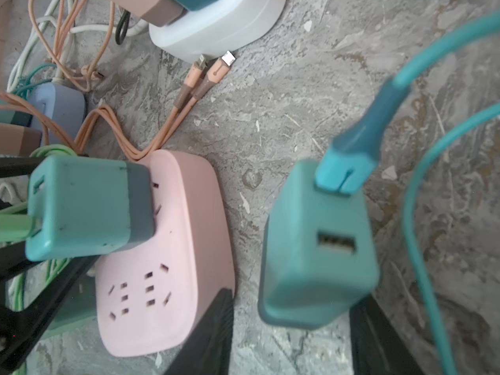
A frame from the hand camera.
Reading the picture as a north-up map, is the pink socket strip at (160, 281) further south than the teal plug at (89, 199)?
yes
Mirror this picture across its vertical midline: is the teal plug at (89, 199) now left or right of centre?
right
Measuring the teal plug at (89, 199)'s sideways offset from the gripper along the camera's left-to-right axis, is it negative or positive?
negative
